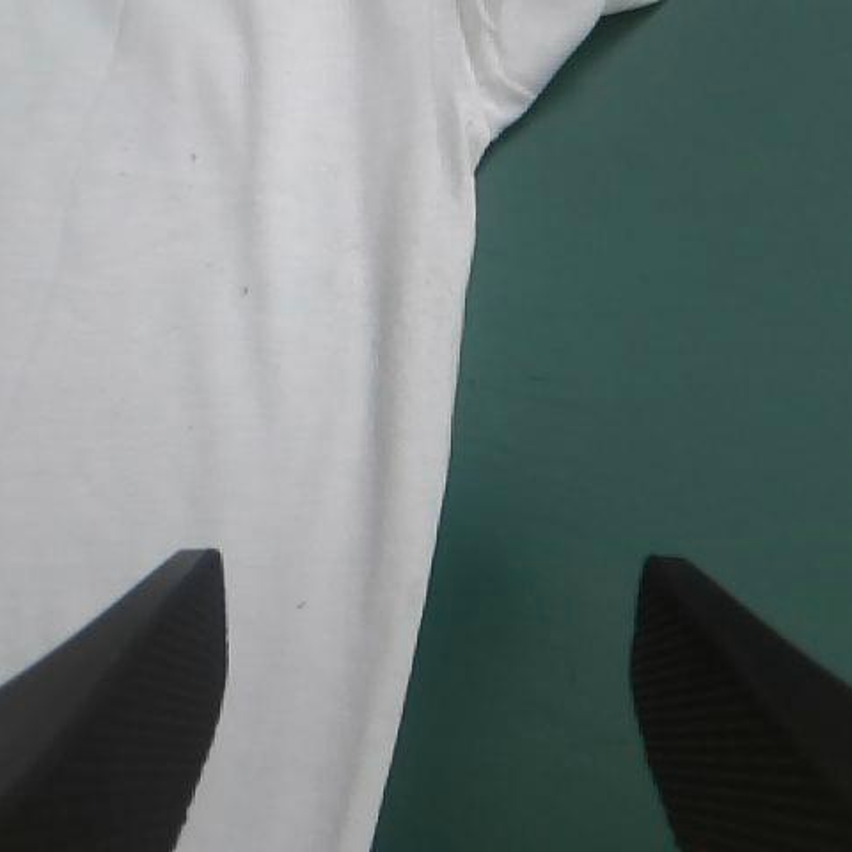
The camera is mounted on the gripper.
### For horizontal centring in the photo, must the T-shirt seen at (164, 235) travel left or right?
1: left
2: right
2

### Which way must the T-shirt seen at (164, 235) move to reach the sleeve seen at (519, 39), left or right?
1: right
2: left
1

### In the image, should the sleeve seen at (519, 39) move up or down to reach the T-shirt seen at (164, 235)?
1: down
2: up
1

